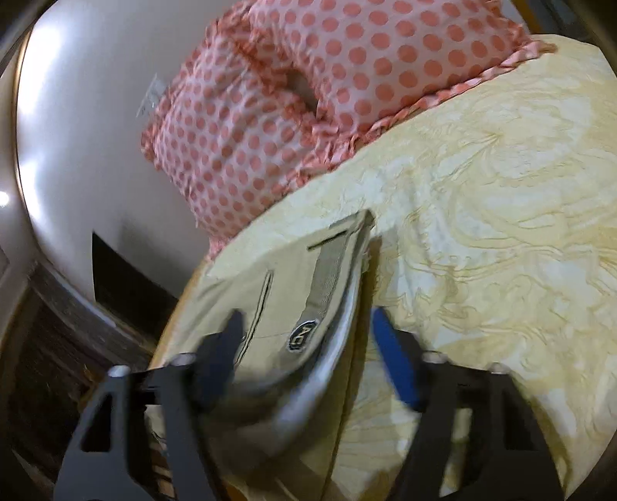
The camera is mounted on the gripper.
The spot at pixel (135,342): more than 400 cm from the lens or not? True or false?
false
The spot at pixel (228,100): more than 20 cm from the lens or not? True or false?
true
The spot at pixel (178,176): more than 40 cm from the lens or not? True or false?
true
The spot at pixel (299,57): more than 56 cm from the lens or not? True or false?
false
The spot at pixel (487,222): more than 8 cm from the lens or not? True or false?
true
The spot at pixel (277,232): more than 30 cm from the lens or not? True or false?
true
